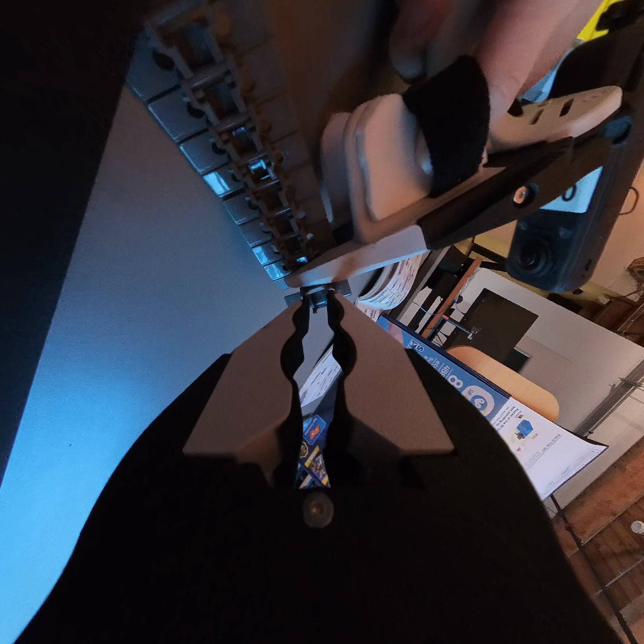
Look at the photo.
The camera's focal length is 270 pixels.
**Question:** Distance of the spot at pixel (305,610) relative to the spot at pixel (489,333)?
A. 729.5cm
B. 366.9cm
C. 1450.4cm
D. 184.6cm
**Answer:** D

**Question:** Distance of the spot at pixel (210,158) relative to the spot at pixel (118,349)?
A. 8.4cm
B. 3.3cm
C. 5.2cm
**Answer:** A

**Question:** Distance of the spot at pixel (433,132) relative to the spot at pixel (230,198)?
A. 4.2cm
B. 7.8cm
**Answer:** B

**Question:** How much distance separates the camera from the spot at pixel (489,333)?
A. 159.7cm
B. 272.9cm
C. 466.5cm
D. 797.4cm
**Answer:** A

